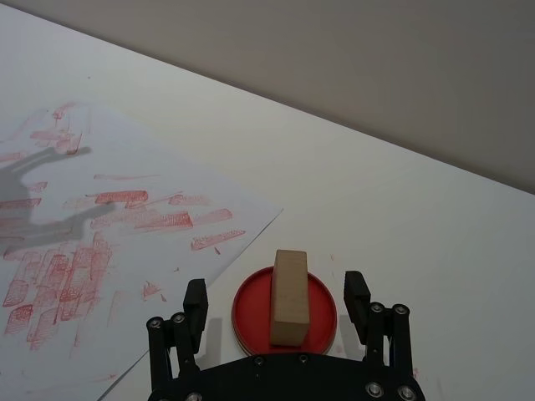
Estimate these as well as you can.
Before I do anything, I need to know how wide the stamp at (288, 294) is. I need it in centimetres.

That'd be about 2.0 cm.

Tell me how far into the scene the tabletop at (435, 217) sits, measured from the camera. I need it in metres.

I'd say 0.282 m.

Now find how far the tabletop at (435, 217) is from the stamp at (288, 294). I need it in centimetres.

Straight line: 17.1 cm.

